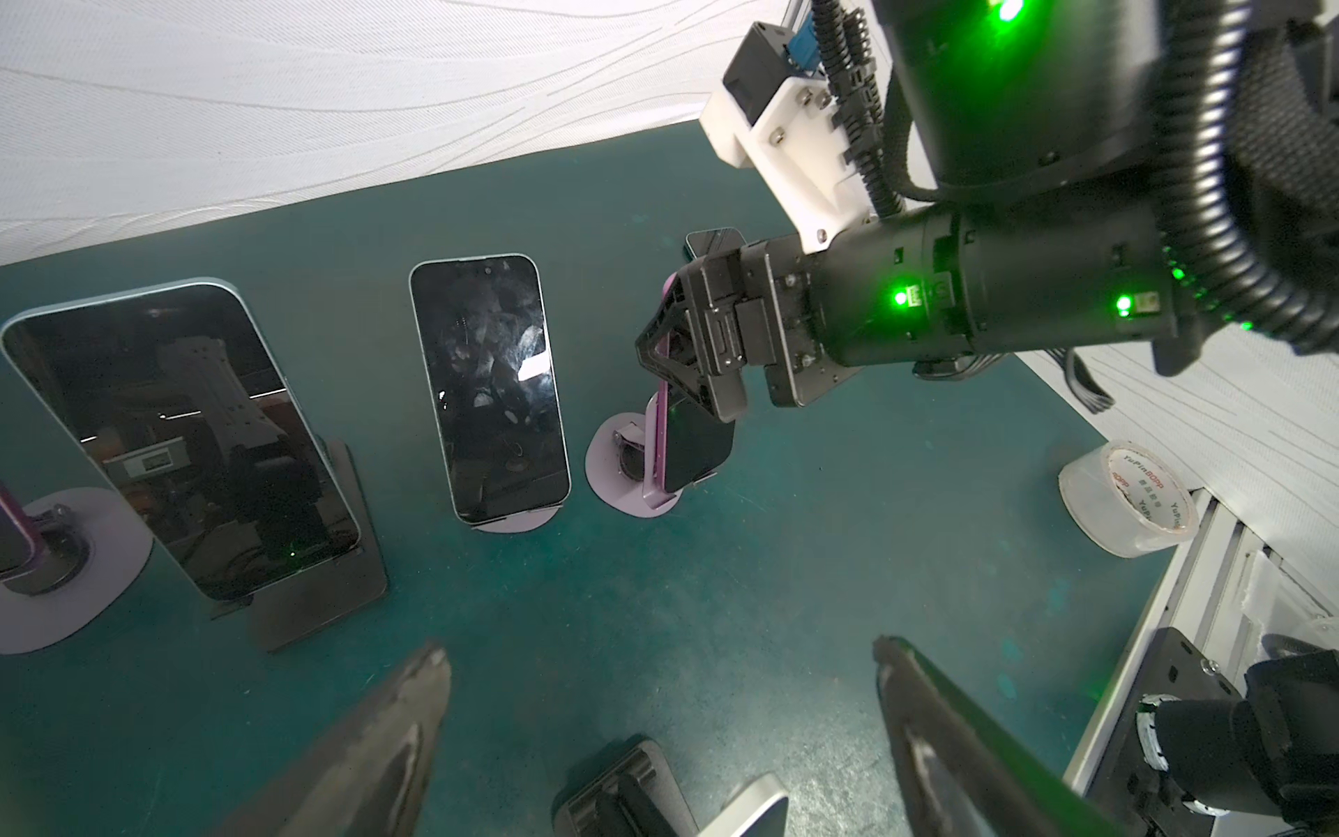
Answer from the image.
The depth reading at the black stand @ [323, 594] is 28.6 centimetres.
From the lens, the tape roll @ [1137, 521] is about 41.6 centimetres away.
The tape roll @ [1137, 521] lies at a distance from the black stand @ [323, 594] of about 64.1 centimetres.
